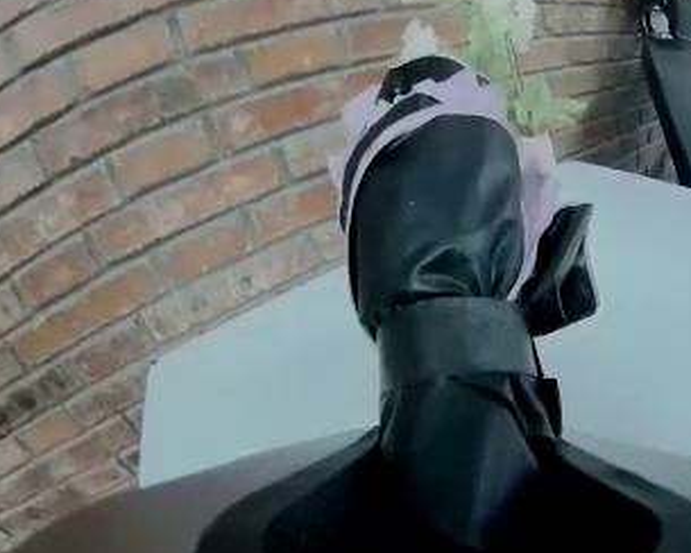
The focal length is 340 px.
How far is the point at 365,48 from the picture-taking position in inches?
15.40

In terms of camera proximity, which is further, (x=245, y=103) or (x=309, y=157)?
(x=309, y=157)

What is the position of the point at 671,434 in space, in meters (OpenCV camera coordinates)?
(0.214, 0.117, 0.153)

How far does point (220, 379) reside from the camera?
1.291ft

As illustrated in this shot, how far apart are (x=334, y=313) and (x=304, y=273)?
0.332ft

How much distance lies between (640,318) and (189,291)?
515mm

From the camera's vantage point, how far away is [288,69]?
37.9 centimetres

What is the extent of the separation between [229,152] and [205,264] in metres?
0.140

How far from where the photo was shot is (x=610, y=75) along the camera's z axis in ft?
1.701

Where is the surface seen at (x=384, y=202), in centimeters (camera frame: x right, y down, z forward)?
(1.2, -2.5, 11.3)

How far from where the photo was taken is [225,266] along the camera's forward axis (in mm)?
454

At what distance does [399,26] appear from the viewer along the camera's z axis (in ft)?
1.270

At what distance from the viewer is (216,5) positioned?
325 mm

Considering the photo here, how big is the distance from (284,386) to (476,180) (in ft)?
0.993

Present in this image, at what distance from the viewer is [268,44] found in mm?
360

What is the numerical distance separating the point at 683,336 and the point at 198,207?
529mm

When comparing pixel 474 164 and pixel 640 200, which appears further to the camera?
pixel 640 200

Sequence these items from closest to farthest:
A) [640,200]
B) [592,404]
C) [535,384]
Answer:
[535,384] < [592,404] < [640,200]

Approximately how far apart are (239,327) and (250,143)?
23.0 cm

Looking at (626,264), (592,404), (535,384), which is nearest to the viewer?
(535,384)

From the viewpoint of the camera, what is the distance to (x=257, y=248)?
1.506ft

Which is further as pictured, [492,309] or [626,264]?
[626,264]

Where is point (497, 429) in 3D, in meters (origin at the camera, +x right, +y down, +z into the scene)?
(0.041, 0.045, 0.086)
